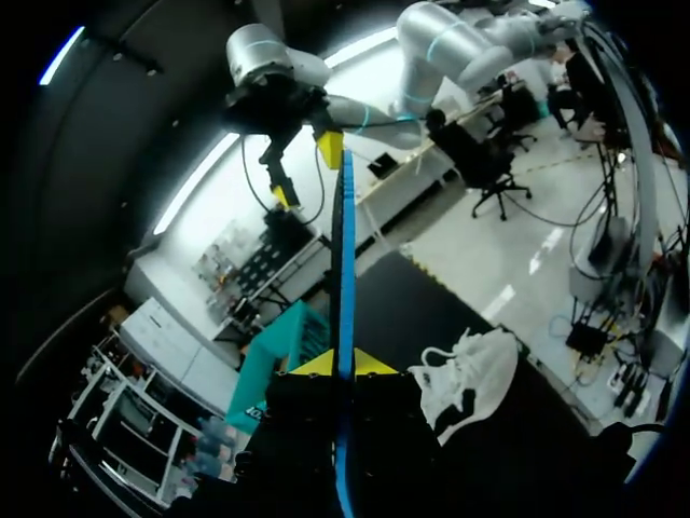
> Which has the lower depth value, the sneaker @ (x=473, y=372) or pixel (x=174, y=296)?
The sneaker @ (x=473, y=372) is closer to the camera.
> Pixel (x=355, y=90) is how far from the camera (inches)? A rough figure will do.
It's 100 inches away.
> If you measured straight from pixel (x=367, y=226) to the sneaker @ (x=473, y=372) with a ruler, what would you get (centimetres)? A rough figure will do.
That's roughly 298 centimetres.
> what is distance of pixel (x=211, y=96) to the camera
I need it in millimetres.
Looks like 2020 millimetres.
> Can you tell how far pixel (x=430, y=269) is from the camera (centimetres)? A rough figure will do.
I'd say 196 centimetres.
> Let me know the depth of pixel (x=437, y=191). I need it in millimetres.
Estimated at 3204 millimetres.
